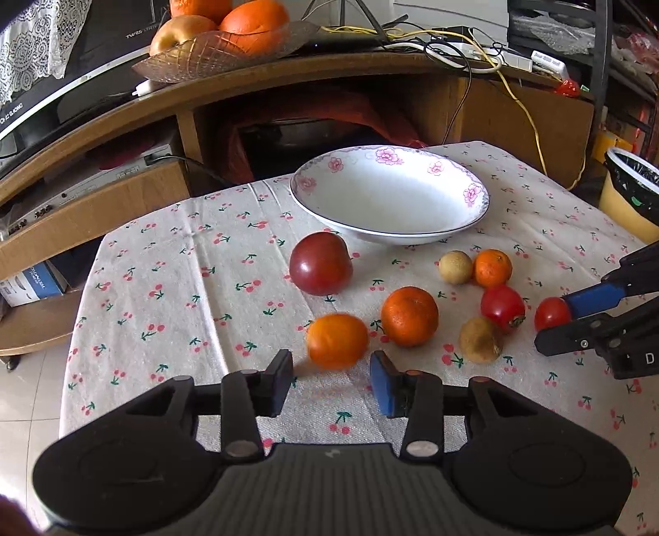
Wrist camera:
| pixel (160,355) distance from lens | 17.3 centimetres |
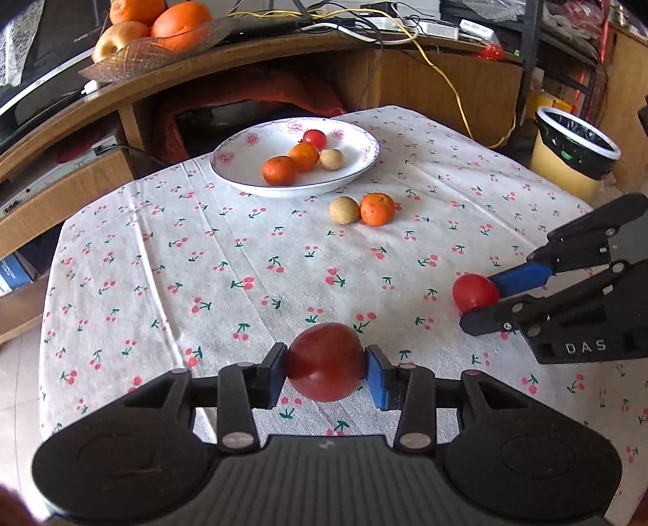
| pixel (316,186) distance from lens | 24.5 centimetres |
